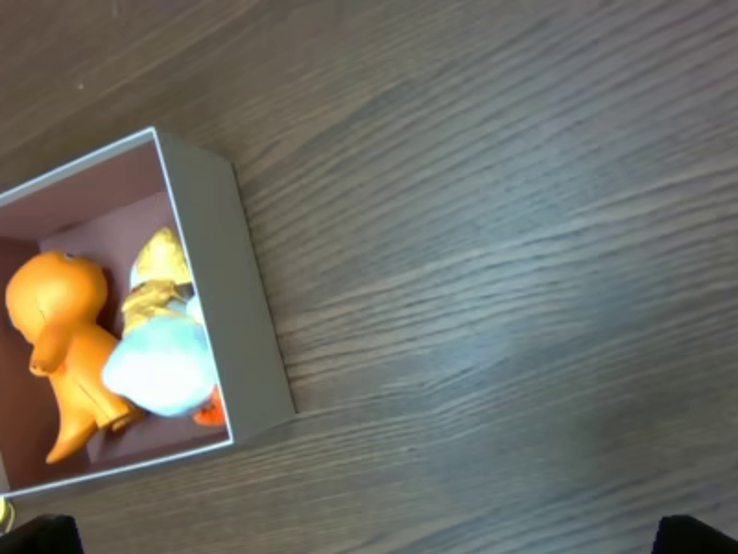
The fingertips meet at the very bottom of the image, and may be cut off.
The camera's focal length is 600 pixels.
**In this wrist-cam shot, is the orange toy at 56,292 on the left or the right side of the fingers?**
left

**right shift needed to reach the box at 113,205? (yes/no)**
no

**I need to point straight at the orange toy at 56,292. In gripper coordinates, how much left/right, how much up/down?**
21 cm left, 8 cm down

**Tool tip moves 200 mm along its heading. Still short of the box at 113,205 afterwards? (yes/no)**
yes

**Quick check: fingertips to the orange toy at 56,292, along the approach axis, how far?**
32 cm

